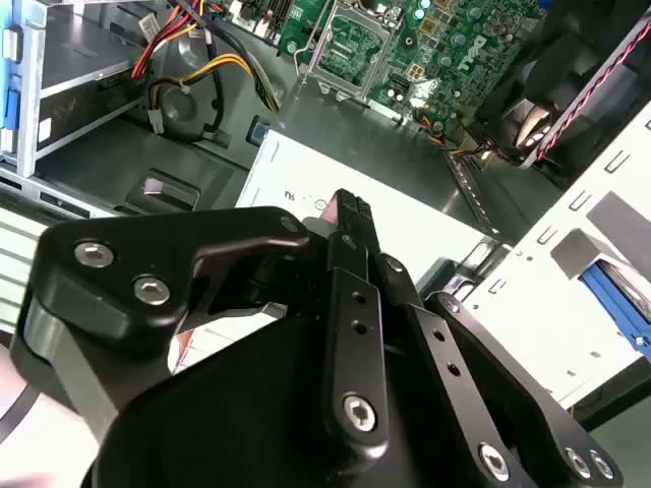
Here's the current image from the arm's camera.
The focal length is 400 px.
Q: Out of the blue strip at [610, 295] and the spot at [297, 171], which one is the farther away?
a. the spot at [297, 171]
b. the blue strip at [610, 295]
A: b
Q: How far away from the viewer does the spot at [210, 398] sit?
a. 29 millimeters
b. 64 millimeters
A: b
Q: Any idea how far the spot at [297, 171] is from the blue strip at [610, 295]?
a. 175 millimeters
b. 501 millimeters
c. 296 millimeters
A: c
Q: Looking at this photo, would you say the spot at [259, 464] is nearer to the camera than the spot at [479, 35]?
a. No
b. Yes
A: b
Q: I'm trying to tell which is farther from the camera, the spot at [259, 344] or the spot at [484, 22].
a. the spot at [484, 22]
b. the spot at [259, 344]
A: a
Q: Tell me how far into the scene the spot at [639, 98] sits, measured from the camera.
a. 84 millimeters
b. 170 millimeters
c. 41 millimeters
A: b
